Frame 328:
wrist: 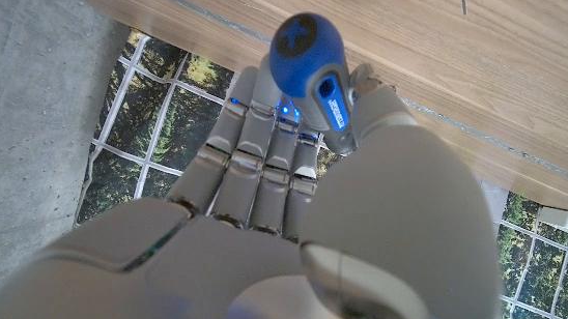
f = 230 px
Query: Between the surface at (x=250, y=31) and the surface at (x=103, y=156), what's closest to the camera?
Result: the surface at (x=250, y=31)
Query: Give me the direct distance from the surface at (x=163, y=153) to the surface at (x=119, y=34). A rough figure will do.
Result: about 28 centimeters
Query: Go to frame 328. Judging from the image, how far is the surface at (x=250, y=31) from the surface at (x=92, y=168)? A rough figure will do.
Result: about 53 centimeters
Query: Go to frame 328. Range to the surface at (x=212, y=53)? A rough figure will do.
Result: about 54 centimeters
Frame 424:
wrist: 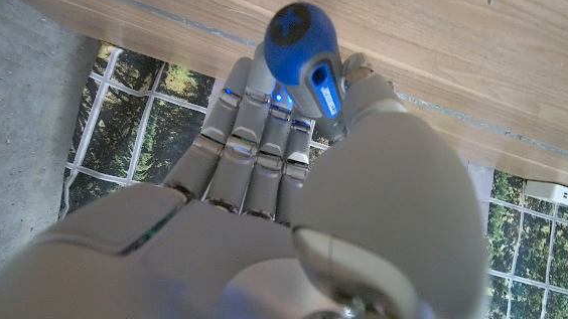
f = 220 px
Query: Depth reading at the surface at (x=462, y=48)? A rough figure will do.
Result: about 21 centimeters
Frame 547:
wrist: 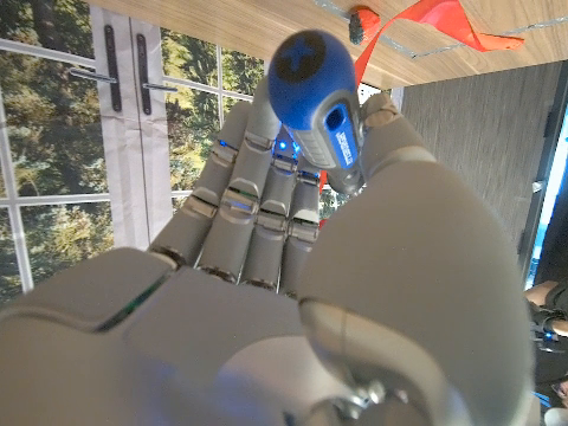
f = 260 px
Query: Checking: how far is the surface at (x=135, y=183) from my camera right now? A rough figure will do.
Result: about 50 centimeters
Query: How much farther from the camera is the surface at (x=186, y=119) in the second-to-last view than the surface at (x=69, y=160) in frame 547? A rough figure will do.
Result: 11 centimeters
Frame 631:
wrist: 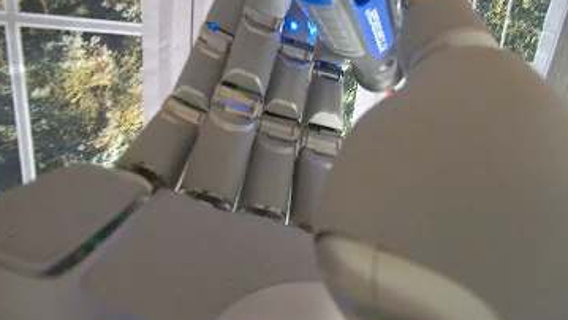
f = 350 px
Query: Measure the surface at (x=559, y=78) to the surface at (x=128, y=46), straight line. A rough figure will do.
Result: about 198 centimeters
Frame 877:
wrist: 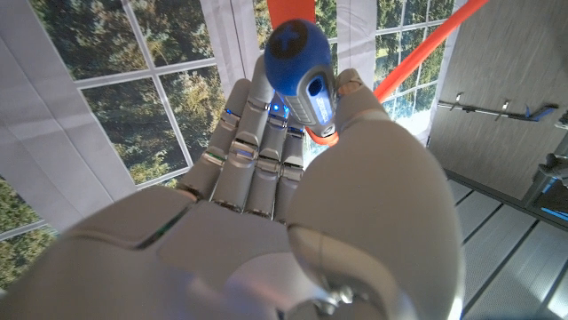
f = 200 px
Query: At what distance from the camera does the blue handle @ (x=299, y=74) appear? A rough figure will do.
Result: about 9 centimeters
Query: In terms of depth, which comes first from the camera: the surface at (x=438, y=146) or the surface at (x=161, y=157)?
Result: the surface at (x=161, y=157)
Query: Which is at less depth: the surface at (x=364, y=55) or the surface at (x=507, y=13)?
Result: the surface at (x=364, y=55)
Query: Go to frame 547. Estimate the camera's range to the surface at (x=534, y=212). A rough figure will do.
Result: about 142 centimeters
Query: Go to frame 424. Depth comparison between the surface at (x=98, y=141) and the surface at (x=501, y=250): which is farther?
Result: the surface at (x=501, y=250)
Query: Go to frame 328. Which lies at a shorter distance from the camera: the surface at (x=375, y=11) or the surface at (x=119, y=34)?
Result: the surface at (x=375, y=11)
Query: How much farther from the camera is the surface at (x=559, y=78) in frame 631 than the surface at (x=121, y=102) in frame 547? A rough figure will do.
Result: 114 centimeters
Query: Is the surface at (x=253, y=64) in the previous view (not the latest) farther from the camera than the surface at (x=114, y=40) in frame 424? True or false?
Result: false
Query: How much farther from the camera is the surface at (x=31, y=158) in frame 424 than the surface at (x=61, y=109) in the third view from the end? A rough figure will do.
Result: 8 centimeters
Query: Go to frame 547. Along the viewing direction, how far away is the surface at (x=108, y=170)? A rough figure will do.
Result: about 47 centimeters
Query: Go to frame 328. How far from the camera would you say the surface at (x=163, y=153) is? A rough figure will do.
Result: about 61 centimeters
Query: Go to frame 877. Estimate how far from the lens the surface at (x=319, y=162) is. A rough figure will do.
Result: about 6 centimeters
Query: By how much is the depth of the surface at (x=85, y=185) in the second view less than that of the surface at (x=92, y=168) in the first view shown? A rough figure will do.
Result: 8 centimeters
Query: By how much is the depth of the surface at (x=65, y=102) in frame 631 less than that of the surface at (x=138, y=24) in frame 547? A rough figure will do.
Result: 7 centimeters
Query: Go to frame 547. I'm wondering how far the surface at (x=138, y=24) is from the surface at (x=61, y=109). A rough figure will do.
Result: about 19 centimeters
